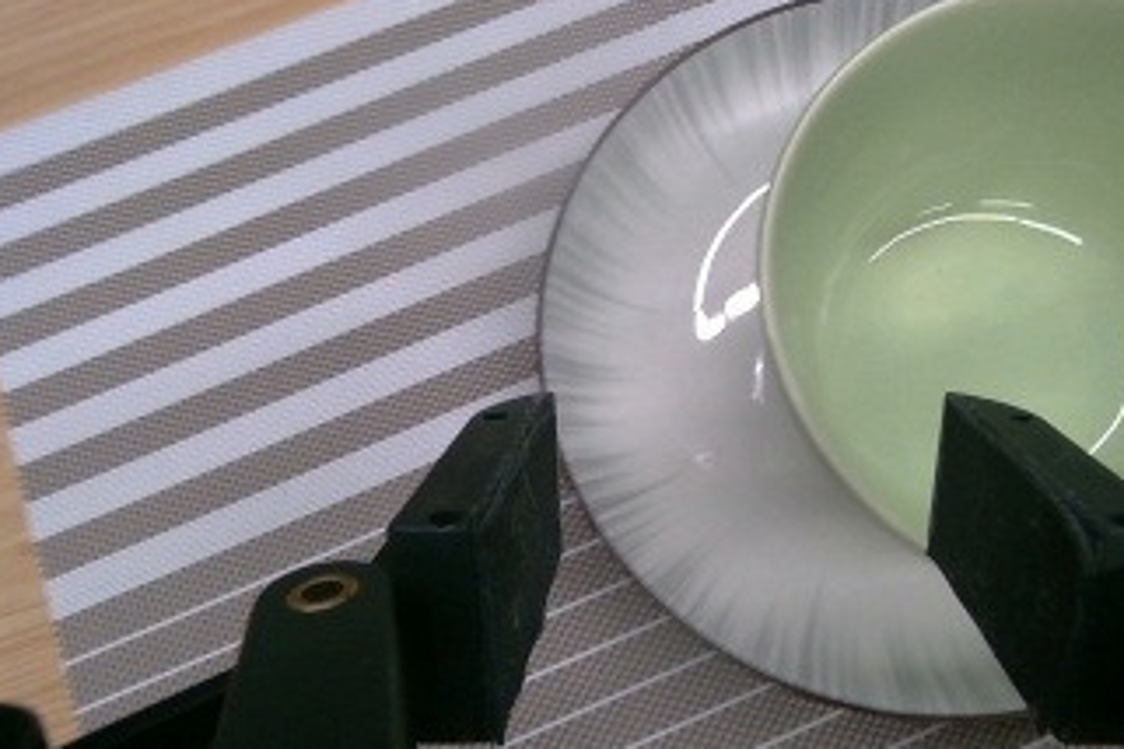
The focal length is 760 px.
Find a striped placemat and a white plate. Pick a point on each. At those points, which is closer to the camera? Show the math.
Striped placemat: pixel (257, 232), depth ≈ 22.4 cm
White plate: pixel (733, 523), depth ≈ 19.3 cm
Depths: 19.3 < 22.4
Closer to the camera: white plate
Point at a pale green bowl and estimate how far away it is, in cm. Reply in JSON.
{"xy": [1090, 225], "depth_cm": 19.0}
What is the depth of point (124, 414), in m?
0.214
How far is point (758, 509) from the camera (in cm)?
19.6
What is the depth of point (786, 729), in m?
0.191
